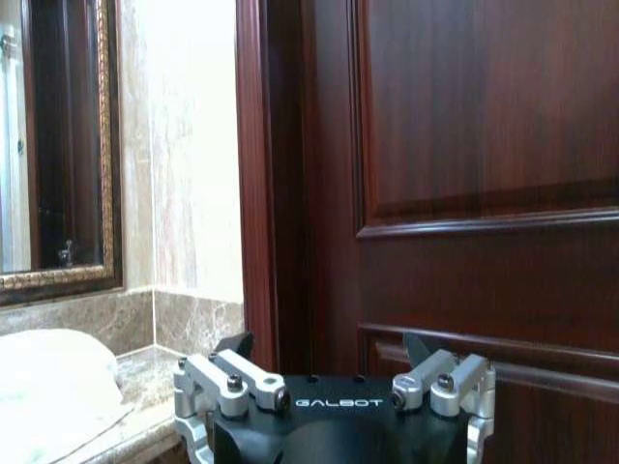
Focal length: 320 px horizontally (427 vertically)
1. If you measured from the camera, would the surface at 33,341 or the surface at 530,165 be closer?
The surface at 530,165.
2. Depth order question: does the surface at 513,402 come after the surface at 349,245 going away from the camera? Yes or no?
No.
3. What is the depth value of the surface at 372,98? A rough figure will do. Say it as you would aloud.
Five hundred seventy-two millimetres.
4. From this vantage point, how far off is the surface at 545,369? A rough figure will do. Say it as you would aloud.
Four hundred twenty-seven millimetres.
